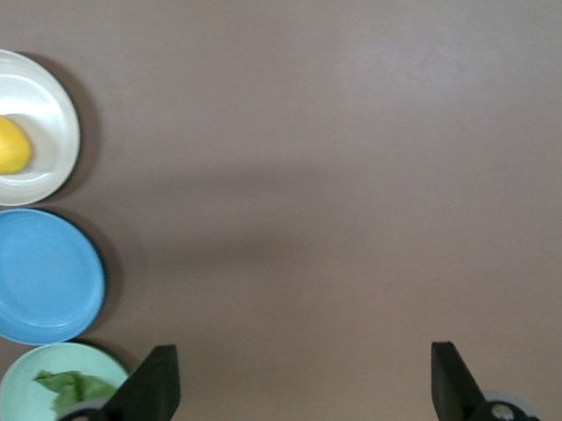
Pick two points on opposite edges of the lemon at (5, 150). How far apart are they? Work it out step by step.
Actual size ≈ 7.2 cm
Edges: (5, 116), (5, 174)
Size in the image = 174 - 116 = 58 px
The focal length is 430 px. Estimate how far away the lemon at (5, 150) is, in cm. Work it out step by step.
Distance = focal length × actual size / size in the image = 430 × 7.2 / 58 = 53.4 cm
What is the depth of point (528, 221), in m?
0.580
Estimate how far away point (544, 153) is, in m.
0.563
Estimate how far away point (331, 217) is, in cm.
58.1
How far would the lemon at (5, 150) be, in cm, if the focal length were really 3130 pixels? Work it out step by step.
Distance = focal length × actual size / size in the image = 3130 × 7.2 / 58 = 388.6 cm
